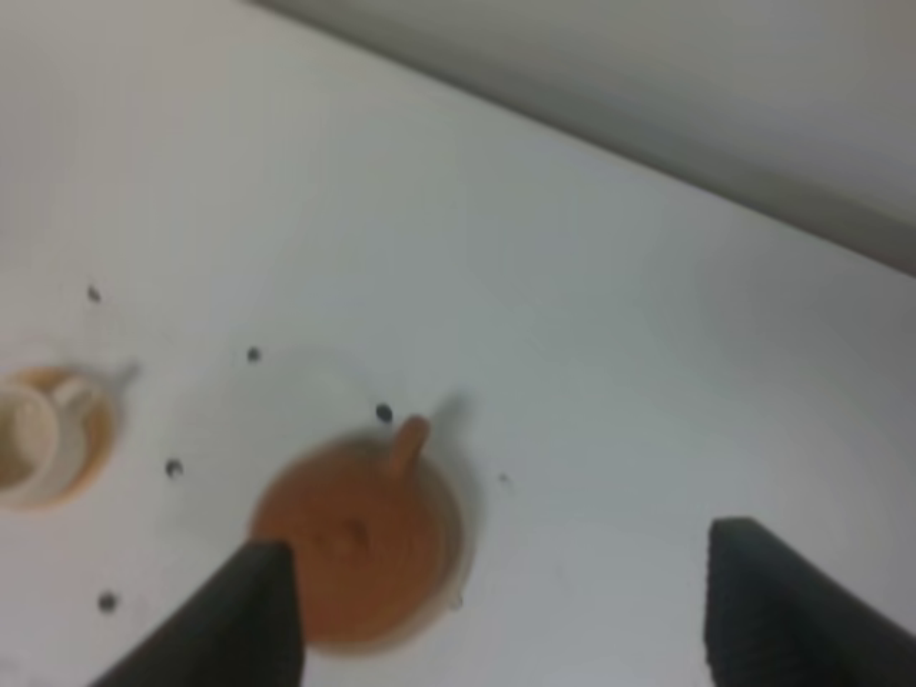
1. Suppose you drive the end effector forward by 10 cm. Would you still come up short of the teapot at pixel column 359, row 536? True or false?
True
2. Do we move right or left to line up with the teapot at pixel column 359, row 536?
Left, I think.
